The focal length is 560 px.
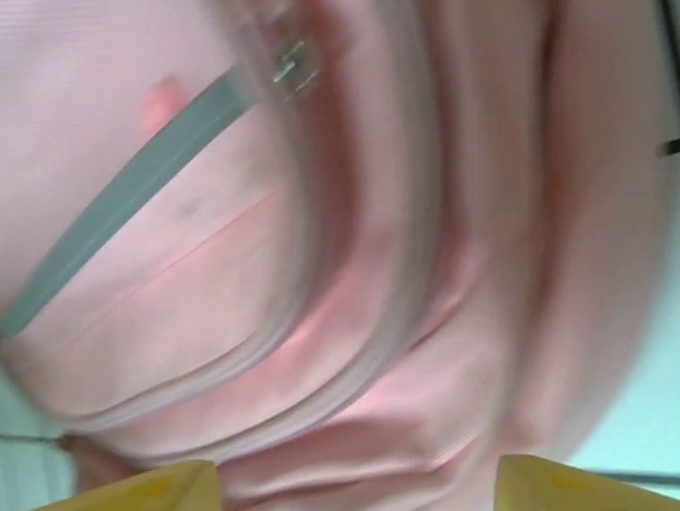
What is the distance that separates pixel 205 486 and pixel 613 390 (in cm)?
14.1

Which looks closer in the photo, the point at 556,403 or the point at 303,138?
the point at 303,138

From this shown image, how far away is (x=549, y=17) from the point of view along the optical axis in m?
0.166

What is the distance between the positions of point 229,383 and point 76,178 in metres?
0.089

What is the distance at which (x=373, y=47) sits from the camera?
0.131 meters

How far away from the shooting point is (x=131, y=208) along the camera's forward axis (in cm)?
16.9

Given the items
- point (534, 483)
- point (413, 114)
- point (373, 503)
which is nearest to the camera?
point (534, 483)

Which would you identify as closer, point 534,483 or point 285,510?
point 534,483

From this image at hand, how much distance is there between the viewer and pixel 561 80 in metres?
0.168

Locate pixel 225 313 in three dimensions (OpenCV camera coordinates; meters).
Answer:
(-0.032, 0.016, 0.157)

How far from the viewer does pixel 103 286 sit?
0.623ft

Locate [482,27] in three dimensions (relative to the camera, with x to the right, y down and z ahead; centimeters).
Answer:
(3.5, -5.6, 13.9)

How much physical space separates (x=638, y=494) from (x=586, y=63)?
13.2cm

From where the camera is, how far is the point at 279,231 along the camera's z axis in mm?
141

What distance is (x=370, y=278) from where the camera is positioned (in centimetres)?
14.0

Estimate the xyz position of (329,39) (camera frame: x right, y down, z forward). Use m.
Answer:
(-0.003, -0.051, 0.134)

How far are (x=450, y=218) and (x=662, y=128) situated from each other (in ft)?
0.247

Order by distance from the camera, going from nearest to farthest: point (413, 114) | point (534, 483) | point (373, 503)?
1. point (534, 483)
2. point (413, 114)
3. point (373, 503)

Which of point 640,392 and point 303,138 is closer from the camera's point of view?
point 303,138

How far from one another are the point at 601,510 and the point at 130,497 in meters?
0.062

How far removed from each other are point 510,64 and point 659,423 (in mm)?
118

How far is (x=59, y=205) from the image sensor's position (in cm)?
20.1

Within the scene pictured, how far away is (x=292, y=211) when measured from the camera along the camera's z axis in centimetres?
13.8
